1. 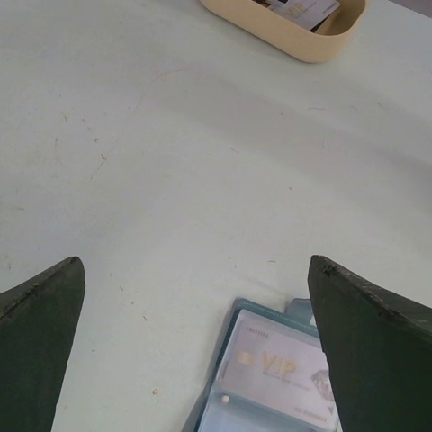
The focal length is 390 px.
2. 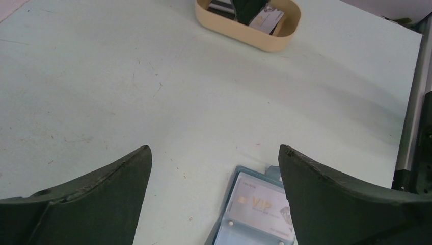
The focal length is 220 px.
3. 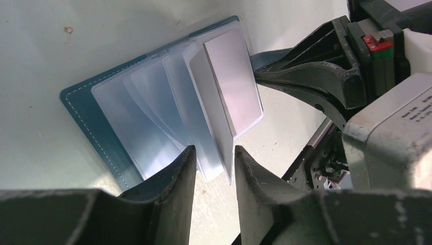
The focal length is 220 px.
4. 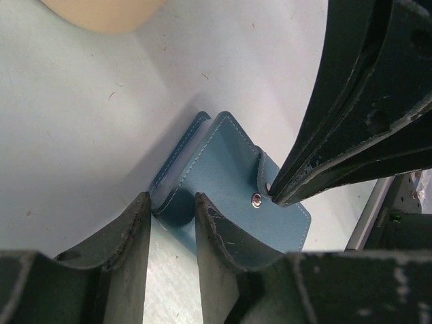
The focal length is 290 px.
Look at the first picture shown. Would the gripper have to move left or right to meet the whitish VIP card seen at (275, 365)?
Right
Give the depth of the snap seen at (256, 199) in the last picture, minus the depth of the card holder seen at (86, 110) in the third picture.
0.038 m
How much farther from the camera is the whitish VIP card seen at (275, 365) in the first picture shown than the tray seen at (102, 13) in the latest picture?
0.170 m
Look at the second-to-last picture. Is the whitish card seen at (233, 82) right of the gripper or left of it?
Right
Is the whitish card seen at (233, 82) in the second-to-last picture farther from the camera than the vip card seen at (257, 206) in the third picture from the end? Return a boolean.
False
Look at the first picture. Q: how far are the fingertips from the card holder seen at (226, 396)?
0.184 m
